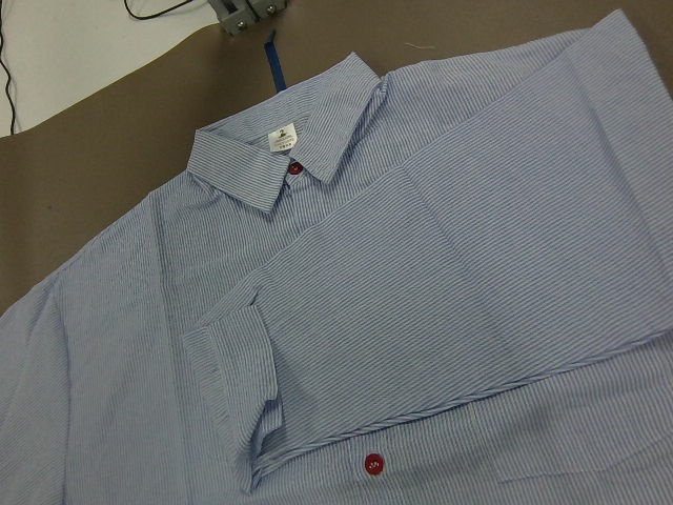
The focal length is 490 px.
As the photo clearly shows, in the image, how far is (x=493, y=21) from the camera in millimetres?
399

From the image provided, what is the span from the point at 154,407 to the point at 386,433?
0.645 ft

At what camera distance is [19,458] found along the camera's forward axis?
42.8cm

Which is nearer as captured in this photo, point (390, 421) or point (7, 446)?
point (390, 421)

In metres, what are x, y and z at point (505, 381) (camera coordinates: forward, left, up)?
(0.310, -0.107, -0.083)

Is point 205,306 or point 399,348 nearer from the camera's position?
point 399,348

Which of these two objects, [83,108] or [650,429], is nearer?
[650,429]

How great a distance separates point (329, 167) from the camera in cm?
39.7

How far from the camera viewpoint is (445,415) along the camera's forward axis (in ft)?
1.043

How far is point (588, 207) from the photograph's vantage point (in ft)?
1.073

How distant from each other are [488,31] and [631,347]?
26.7cm

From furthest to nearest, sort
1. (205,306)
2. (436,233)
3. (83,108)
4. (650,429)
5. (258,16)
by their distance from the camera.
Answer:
(83,108), (258,16), (205,306), (436,233), (650,429)

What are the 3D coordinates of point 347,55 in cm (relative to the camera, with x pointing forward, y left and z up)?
(43.9, -0.9, 17.7)

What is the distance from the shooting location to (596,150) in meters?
0.334

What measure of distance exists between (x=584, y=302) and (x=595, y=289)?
11mm

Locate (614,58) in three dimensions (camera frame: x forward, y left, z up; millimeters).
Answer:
(343, -196, 136)

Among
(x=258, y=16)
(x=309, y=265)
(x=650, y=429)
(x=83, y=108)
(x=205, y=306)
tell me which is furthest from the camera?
(x=83, y=108)

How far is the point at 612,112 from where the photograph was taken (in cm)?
33.3

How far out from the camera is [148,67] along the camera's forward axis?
52.1cm

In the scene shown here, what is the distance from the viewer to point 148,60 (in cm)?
68.3

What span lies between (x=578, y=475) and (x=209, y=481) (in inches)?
9.94

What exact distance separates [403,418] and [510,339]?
0.088 meters

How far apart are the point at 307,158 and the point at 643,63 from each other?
0.253 meters
